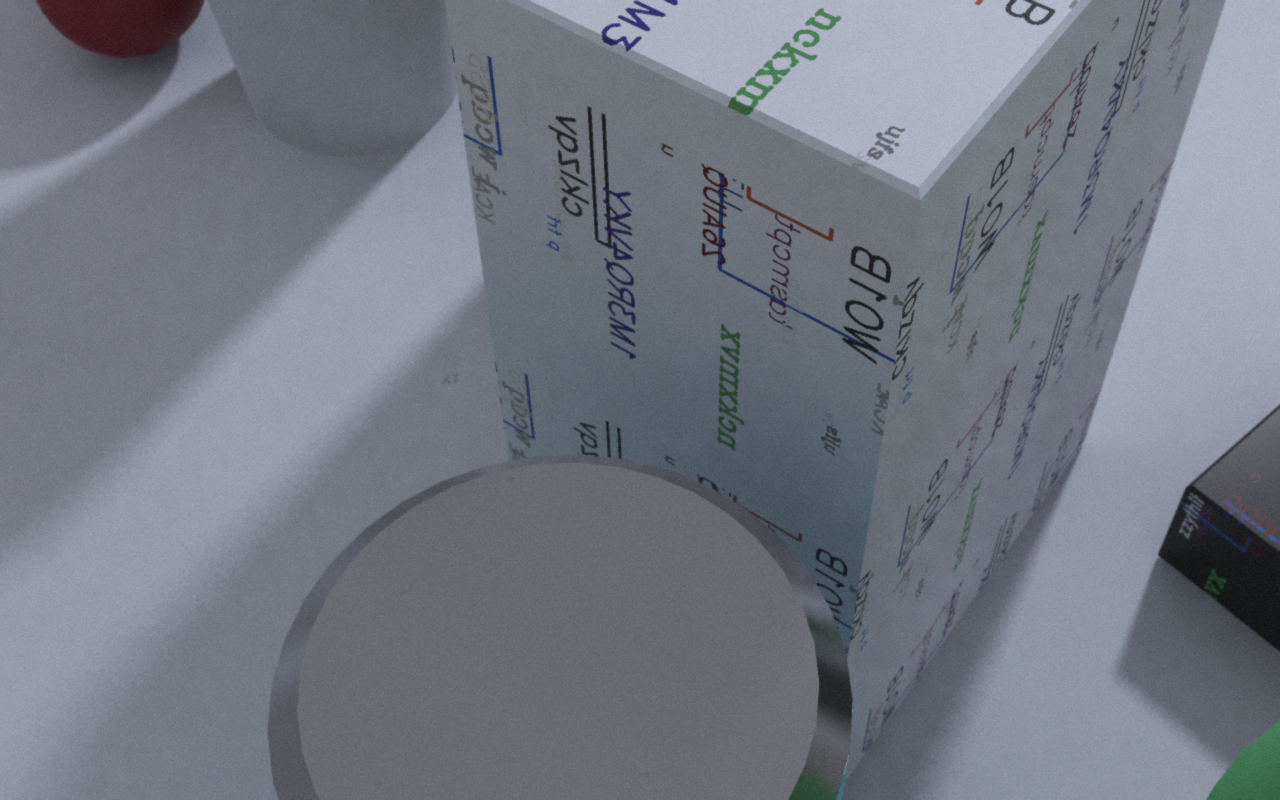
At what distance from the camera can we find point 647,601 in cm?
19.9

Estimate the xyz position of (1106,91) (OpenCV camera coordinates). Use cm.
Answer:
(6.2, -4.1, 23.0)

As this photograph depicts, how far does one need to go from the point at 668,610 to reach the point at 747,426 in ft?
0.149

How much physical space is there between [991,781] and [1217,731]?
0.044m

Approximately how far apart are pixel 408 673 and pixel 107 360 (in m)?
0.209

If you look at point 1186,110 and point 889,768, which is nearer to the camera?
point 1186,110

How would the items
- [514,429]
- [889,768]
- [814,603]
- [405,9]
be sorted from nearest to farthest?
1. [814,603]
2. [514,429]
3. [889,768]
4. [405,9]

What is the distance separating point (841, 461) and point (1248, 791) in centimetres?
8.0

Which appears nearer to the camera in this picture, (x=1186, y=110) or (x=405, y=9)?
(x=1186, y=110)

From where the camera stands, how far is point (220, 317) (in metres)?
0.385

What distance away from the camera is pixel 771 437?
0.771ft

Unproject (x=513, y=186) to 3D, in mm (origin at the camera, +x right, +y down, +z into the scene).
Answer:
(-17, -29, 232)

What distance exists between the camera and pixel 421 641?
7.72 inches

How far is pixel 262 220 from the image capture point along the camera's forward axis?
0.402 m

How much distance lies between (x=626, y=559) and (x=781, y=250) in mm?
41

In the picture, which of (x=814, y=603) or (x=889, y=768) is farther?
(x=889, y=768)

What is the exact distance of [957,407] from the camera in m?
0.246

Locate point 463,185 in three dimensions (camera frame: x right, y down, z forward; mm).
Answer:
(-42, -50, 408)

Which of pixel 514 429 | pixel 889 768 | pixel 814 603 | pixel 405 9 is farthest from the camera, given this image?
pixel 405 9

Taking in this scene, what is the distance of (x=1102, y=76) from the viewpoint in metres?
0.225

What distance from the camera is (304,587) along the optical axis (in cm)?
34.2

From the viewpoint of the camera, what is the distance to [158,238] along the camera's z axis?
39.9cm
